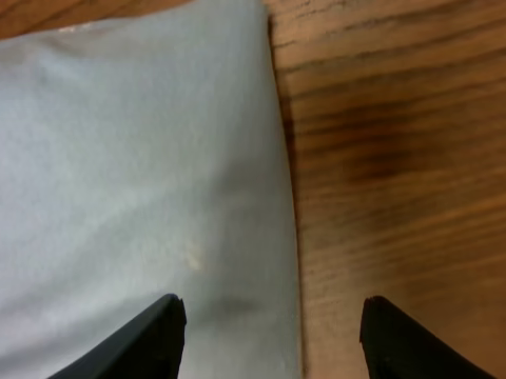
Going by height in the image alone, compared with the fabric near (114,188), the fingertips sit lower.
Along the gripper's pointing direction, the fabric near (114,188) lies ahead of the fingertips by 0.060 metres.
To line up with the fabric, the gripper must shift left.
